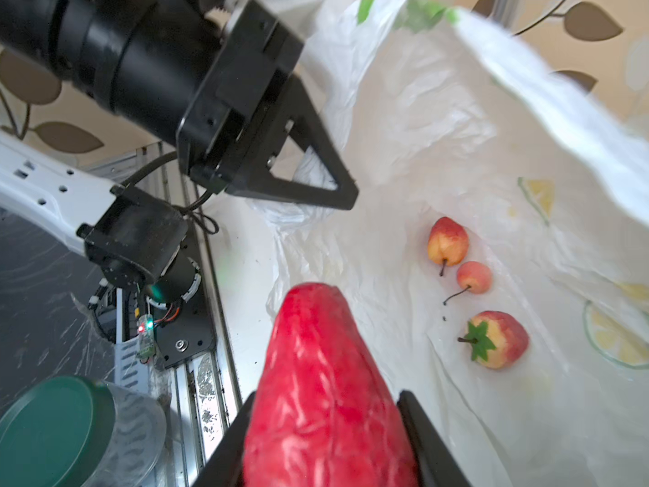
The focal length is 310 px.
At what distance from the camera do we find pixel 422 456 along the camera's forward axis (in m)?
0.066

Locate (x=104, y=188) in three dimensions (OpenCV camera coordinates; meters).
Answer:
(-0.210, -0.049, 0.298)

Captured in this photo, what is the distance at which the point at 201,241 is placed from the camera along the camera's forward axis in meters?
0.463

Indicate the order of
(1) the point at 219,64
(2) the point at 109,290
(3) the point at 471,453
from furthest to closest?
(2) the point at 109,290, (3) the point at 471,453, (1) the point at 219,64

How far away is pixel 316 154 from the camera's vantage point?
0.179 metres

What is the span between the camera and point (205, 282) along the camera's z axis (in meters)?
0.428

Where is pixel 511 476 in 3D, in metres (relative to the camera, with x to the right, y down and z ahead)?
(0.175, 0.205, 0.289)

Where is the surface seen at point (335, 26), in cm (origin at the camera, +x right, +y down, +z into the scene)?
(0.6, -10.6, 15.7)

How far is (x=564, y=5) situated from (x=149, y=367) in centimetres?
88.1

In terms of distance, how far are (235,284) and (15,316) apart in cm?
29.7

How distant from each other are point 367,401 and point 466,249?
0.361 m

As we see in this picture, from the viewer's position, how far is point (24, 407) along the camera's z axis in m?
0.248

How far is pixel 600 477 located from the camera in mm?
281

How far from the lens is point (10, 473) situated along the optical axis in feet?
0.744

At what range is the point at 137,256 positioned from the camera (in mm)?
297

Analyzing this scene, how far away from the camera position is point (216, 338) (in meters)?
0.385

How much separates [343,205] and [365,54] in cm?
7.7

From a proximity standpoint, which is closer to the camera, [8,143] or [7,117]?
[8,143]

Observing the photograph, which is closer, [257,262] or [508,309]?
[508,309]

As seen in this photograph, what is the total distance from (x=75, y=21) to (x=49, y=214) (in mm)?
206

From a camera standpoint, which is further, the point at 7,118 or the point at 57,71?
the point at 7,118

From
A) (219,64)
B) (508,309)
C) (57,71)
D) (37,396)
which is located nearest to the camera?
(219,64)

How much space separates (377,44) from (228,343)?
1.139 feet
